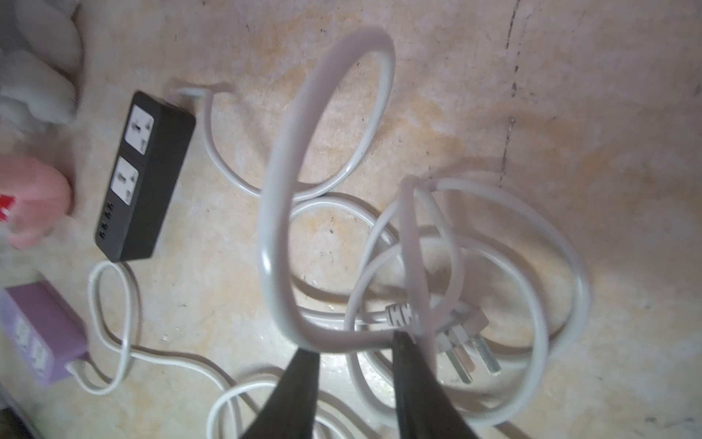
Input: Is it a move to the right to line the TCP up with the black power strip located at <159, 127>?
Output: no
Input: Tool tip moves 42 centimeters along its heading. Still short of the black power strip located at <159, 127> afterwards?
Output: no
